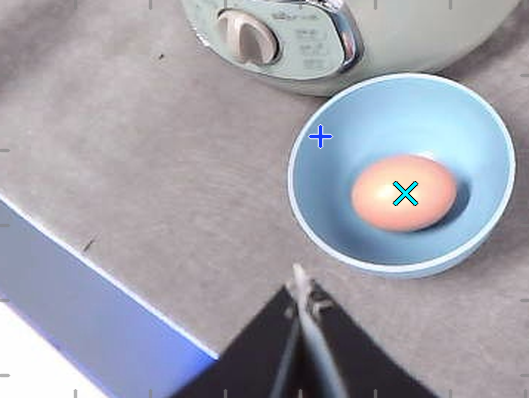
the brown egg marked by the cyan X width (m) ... 0.058
